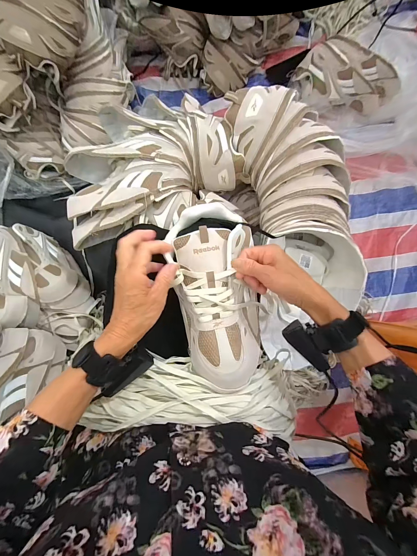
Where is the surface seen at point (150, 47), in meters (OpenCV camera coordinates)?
(-0.173, -0.688, 0.738)

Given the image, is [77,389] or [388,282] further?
[388,282]

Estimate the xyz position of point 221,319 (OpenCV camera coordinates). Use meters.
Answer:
(0.019, 0.059, 0.353)

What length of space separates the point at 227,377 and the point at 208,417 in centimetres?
5.2

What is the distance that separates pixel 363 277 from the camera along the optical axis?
16.40 inches

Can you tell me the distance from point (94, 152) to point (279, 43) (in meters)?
0.691

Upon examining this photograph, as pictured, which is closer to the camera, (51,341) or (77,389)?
(77,389)

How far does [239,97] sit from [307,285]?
1.202 ft

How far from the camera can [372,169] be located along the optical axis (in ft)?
2.331

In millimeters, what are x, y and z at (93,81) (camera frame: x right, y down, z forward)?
(-282, -484, 608)

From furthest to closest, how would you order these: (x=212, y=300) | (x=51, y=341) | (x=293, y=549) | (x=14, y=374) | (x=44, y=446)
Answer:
(x=51, y=341), (x=14, y=374), (x=212, y=300), (x=44, y=446), (x=293, y=549)

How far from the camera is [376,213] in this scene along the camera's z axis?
71.4cm

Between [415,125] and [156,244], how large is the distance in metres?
0.770

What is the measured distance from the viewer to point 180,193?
477 mm

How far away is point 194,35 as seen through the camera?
2.230 ft

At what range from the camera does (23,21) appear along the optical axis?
0.469 meters

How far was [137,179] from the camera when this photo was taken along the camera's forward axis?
453 mm

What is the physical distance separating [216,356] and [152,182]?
12.67 inches

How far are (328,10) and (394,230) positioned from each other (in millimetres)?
701

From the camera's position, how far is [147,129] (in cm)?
47.3

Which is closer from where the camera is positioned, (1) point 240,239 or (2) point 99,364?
(2) point 99,364

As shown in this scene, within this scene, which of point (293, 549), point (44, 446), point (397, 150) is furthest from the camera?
point (397, 150)

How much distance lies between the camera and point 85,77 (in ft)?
1.985
